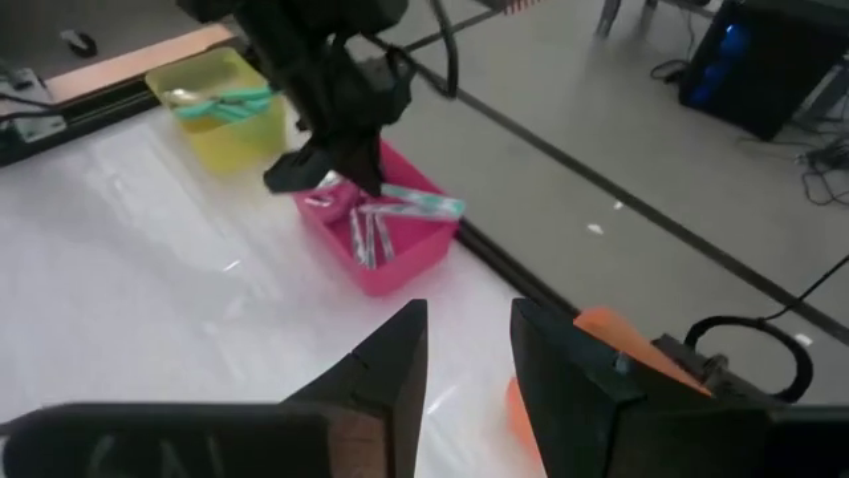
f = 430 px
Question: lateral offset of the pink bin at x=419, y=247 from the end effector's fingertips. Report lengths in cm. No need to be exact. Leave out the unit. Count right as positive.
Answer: -2

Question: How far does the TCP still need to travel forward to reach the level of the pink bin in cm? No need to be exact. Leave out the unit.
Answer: 30

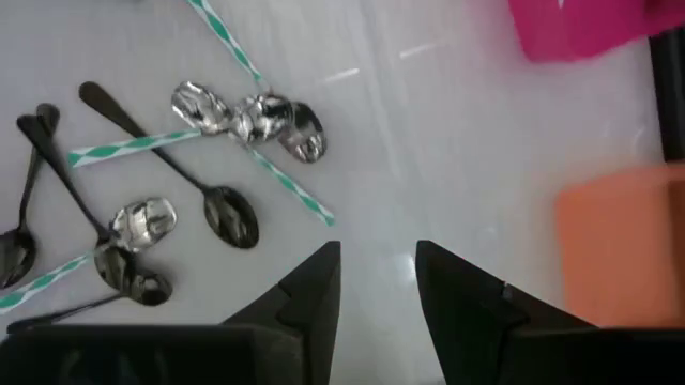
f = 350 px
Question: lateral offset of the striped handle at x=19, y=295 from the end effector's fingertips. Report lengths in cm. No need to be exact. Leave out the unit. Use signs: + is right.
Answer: -32

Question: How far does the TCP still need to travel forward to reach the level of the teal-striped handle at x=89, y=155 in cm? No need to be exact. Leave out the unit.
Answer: 20

